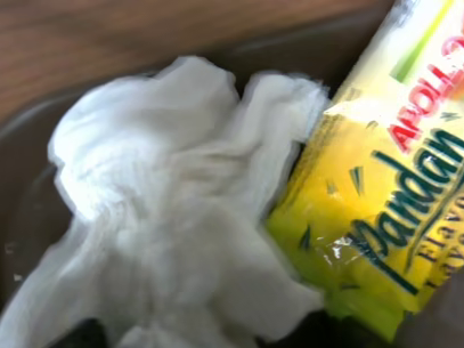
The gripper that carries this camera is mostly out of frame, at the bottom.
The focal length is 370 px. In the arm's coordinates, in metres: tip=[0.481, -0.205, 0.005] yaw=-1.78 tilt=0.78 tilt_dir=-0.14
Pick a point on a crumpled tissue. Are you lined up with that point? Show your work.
Crumpled tissue: at (181, 228)
Where the gripper would land if lowered vertically: (213, 337)
Error right in the image: about -0.006 m
Error up in the image: about 0.023 m
Image right, in the arm's axes = (cos(yaw), sin(yaw)) = (cos(-1.78), sin(-1.78)) = (-0.208, -0.978)
Image up, in the arm's axes = (-sin(yaw), cos(yaw)) = (0.978, -0.208)
Move = error right * image right + error up * image up = -0.006 * (-0.208, -0.978) + 0.023 * (0.978, -0.208) = (0.024, 0.001) m
Target = tip + move = (0.481, -0.205) + (0.024, 0.001) = (0.505, -0.204) m
Length of the move = sqrt(0.024^2 + 0.001^2) = 0.024 m
Lined up (within 0.02 m)? 0.024 >= 0.02, so no
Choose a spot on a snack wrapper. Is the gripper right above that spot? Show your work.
Snack wrapper: at (420, 171)
Where the gripper would land if lowered vertically: (213, 337)
Error right in the image: about 0.053 m
Error up in the image: about 0.040 m
Image right, in the arm's axes = (cos(yaw), sin(yaw)) = (cos(-1.78), sin(-1.78)) = (-0.208, -0.978)
Image up, in the arm's axes = (-sin(yaw), cos(yaw)) = (0.978, -0.208)
Move = error right * image right + error up * image up = 0.053 * (-0.208, -0.978) + 0.040 * (0.978, -0.208) = (0.028, -0.060) m
Target = tip + move = (0.481, -0.205) + (0.028, -0.060) = (0.509, -0.265) m
Length of the move = sqrt(0.028^2 + (-0.060)^2) = 0.066 m
Lined up (within 0.02 m)? 0.066 >= 0.02, so no
